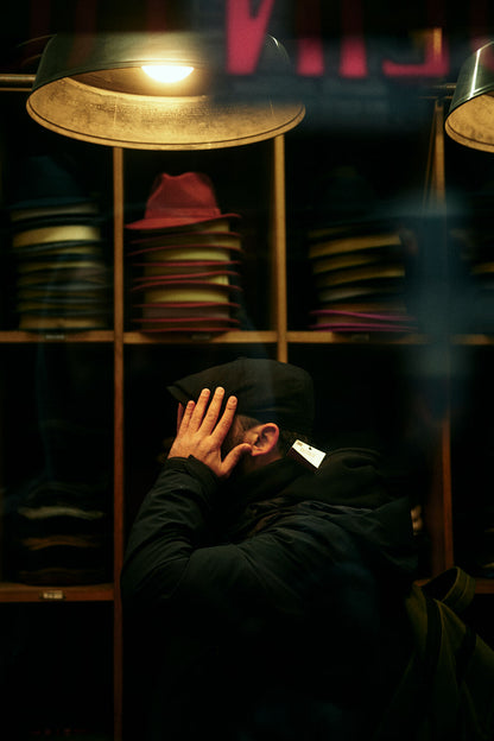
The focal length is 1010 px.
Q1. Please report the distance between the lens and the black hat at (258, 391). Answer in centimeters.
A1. approximately 202.1 cm

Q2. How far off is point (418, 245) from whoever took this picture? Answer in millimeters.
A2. approximately 2478 mm

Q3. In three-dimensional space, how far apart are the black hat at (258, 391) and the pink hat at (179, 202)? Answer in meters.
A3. approximately 0.646 m

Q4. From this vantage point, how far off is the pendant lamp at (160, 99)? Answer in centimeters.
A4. approximately 177.1 cm

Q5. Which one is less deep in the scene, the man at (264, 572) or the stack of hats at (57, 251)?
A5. the man

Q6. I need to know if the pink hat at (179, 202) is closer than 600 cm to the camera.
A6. yep

